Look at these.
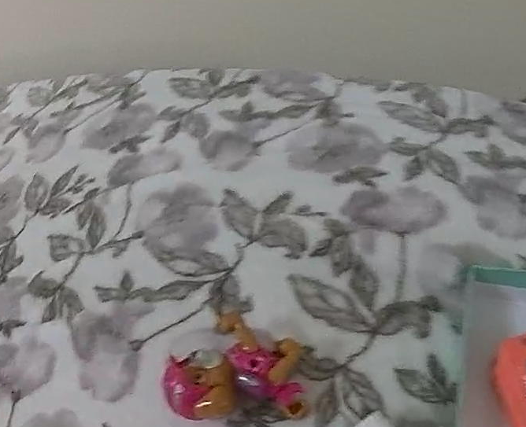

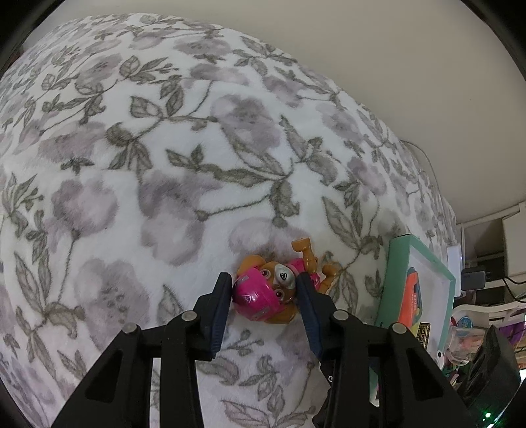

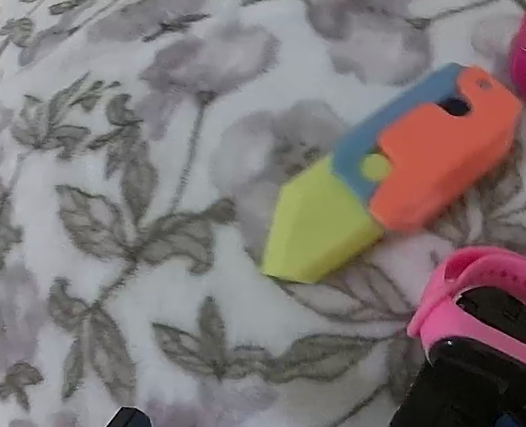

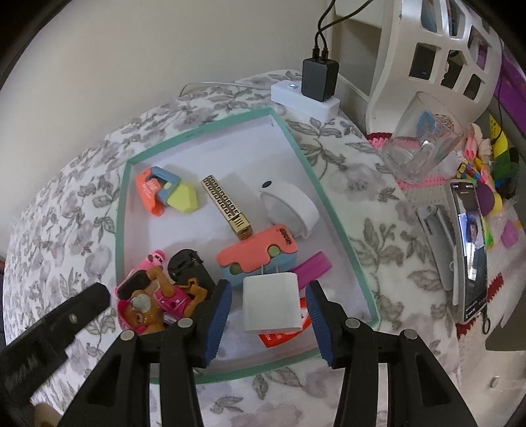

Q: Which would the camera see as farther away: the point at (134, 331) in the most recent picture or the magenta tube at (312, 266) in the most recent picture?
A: the magenta tube at (312, 266) in the most recent picture
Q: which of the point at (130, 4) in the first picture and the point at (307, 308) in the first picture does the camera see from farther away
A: the point at (130, 4) in the first picture
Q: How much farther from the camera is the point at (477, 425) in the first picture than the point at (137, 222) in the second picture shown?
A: 10.5 cm
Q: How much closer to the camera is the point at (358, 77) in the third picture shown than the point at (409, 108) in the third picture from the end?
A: 7.6 cm
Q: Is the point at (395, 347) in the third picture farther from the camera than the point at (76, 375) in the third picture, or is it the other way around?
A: the point at (76, 375) in the third picture
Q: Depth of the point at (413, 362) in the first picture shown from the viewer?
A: 26.2 cm
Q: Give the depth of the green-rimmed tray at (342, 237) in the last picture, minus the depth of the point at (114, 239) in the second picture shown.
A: 6.1 cm
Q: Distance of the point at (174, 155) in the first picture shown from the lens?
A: 41.3 cm
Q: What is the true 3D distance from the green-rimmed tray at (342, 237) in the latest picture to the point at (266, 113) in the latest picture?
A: 20.8 cm
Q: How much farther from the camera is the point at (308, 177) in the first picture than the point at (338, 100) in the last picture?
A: 10.5 cm
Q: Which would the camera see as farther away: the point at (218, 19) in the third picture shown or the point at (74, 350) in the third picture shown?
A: the point at (218, 19) in the third picture shown
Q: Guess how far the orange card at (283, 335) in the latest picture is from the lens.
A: 14.8 cm
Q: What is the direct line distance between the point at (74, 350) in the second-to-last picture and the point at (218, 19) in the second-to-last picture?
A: 17.1 cm
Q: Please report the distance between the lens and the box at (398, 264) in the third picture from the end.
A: 18.6 cm
